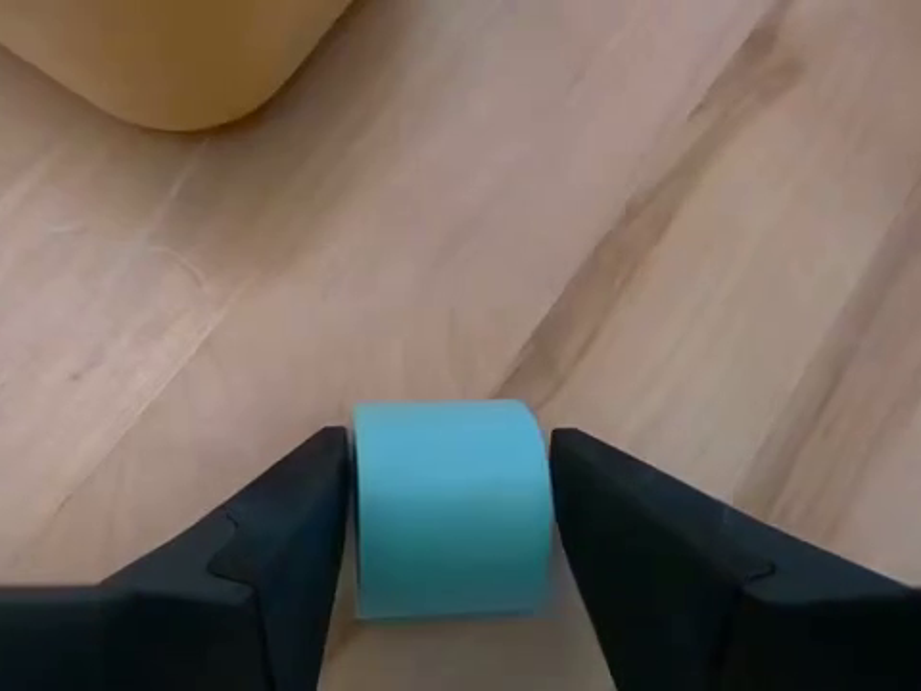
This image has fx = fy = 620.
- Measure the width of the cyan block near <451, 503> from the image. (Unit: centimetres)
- It measures about 2.8 centimetres.
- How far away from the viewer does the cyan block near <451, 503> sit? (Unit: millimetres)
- Around 87 millimetres.
